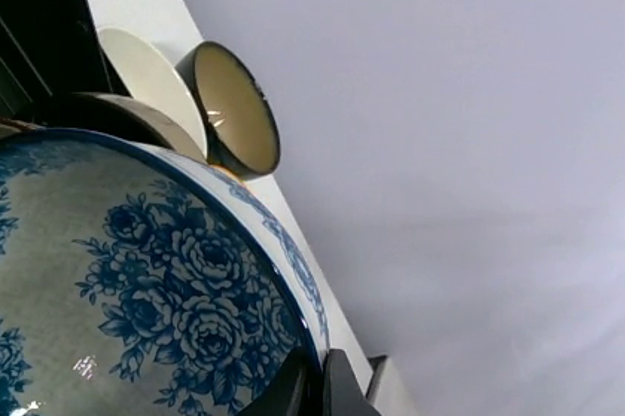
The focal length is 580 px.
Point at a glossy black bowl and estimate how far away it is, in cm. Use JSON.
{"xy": [228, 94], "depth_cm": 54.2}
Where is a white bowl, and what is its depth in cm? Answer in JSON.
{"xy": [122, 297], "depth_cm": 18.0}
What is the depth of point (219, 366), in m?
0.178
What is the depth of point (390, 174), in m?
0.698
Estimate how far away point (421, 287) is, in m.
0.760
